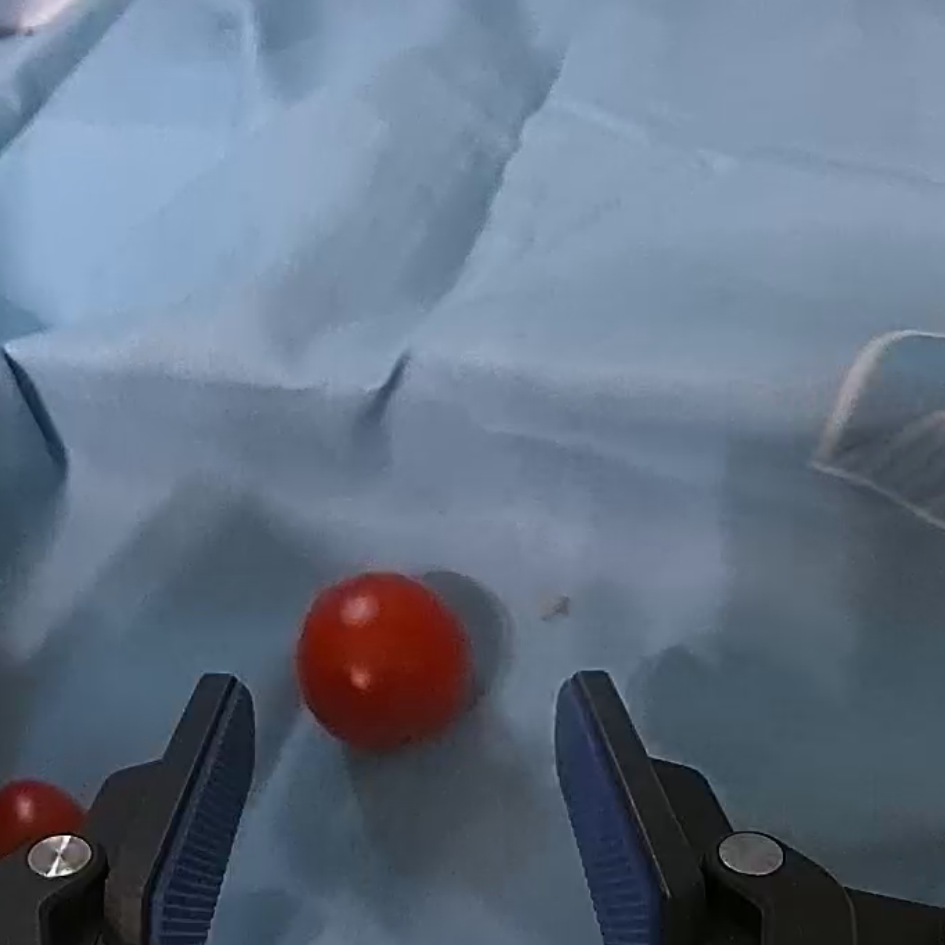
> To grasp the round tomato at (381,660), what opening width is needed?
31 millimetres
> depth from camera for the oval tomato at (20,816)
141 millimetres
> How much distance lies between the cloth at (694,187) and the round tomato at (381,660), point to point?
144 millimetres
